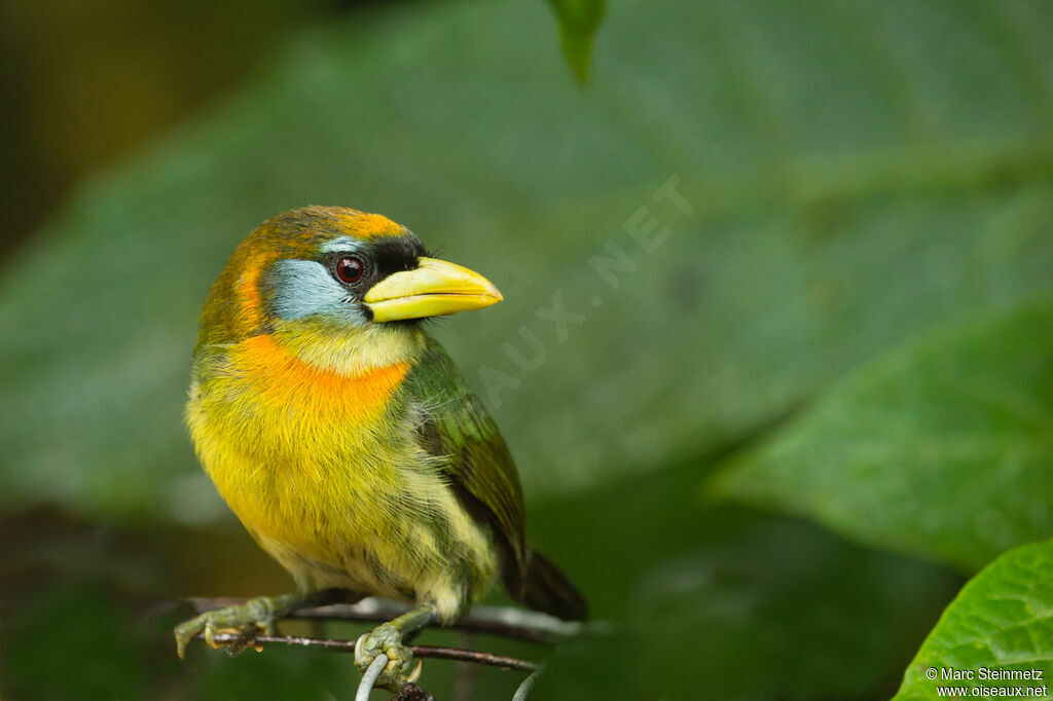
Q1. Tell me which of the bird at (356,434) and the spot at pixel (947,449) sits nearer to the lens. Reply in plain English.
A1. The bird at (356,434) is closer to the camera.

Q2. Between the spot at pixel (514,408) and the spot at pixel (391,237), which is nearer the lens? Reply in plain English.
A2. The spot at pixel (391,237) is nearer the lens.

Q3. Tell me the distance from the camera to the thin branch at (473,620). A rough figure will do. Reply in plain English.
A3. Maybe 12 inches.

